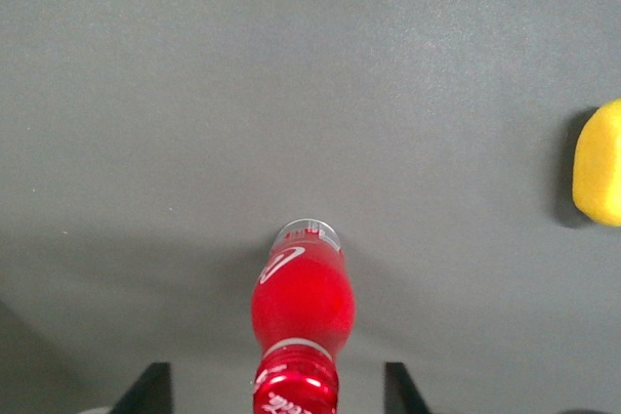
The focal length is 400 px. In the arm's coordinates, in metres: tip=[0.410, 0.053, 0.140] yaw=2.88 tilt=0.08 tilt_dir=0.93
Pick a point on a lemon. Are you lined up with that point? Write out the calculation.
Lemon: pixel (596, 164)
Spot straight below the gripper: (273, 372)
Gap right in the picture ≈ 0.198 m
Gap up in the picture ≈ 0.075 m
Picture right, in the arm's axes = (cos(yaw), sin(yaw)) = (cos(2.88), sin(2.88)) = (-0.966, 0.259)
Picture up, in the arm's axes = (-sin(yaw), cos(yaw)) = (-0.259, -0.966)
Move = gap right × picture right + gap up × picture up = 0.198 × (-0.966, 0.259) + 0.075 × (-0.259, -0.966) = (-0.211, -0.021) m
Goal = tip + move = (0.410, 0.053) + (-0.211, -0.021) = (0.199, 0.032) m
Length of the move = √((-0.211)² + (-0.021)²) = 0.212 m
Lined up (within 0.02 m)? 0.212 ≥ 0.02, so no
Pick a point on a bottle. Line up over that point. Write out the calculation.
Bottle: pixel (303, 300)
Spot straight below the gripper: (273, 372)
Gap right in the picture ≈ 0.012 m
Gap up in the picture ≈ 0.024 m
Picture right, in the arm's axes = (cos(yaw), sin(yaw)) = (cos(2.88), sin(2.88)) = (-0.966, 0.259)
Picture up, in the arm's axes = (-sin(yaw), cos(yaw)) = (-0.259, -0.966)
Move = gap right × picture right + gap up × picture up = 0.012 × (-0.966, 0.259) + 0.024 × (-0.259, -0.966) = (-0.018, -0.020) m
Goal = tip + move = (0.410, 0.053) + (-0.018, -0.020) = (0.392, 0.033) m
Length of the move = √((-0.018)² + (-0.020)²) = 0.027 m
Already lined up (within 0.02 m)? 0.027 ≥ 0.02, so no
